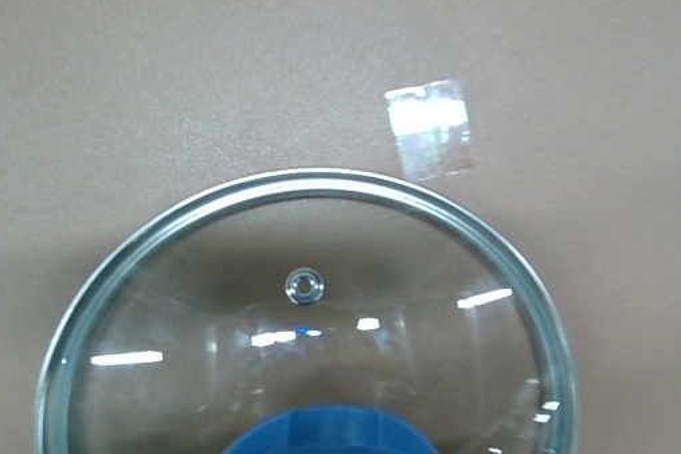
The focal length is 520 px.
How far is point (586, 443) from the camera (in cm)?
19.1
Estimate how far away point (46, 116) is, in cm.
15.3
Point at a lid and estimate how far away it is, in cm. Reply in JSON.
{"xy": [300, 288], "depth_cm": 16.9}
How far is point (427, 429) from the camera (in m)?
0.18
